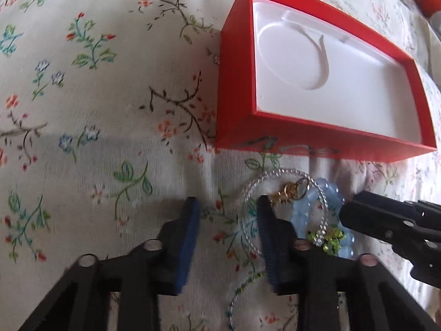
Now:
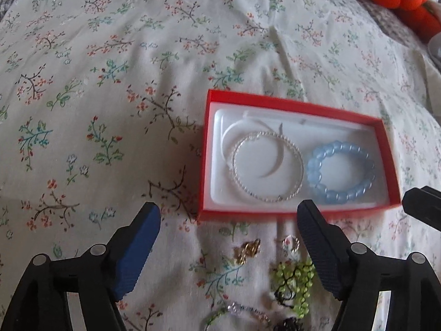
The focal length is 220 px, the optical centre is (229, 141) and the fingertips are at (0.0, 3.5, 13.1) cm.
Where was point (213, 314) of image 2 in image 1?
[239, 280]
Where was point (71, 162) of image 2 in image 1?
[41, 70]
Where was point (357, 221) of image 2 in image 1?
[385, 166]
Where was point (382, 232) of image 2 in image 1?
[405, 183]
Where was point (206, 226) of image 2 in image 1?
[227, 156]
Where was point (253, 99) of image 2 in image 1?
out of view
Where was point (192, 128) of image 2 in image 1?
[208, 32]
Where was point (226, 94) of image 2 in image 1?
out of view
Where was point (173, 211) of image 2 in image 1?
[181, 132]
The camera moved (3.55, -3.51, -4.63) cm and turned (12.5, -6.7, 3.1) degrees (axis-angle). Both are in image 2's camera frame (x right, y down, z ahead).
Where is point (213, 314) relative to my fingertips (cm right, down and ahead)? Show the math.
In image 1: (239, 280)
Lens distortion: too large to triangulate
Depth ≈ 13.8 cm
Right of the camera ≈ -1.3 cm
Down from the camera ≈ 14.0 cm
From the fingertips = (right, down, depth) − fingertips = (-1.3, 14.0, 13.8) − (0.0, 3.5, 13.1) = (-1.3, 10.5, 0.7) cm
Between the fingers? no
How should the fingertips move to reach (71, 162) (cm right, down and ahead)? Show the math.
In image 1: (41, 70)
Lens distortion: too large to triangulate
Depth ≈ 16.3 cm
Right of the camera ≈ -14.5 cm
Down from the camera ≈ 1.9 cm
From the fingertips = (right, down, depth) − fingertips = (-14.5, 1.9, 16.3) − (0.0, 3.5, 13.1) = (-14.5, -1.6, 3.2) cm
Between the fingers? no
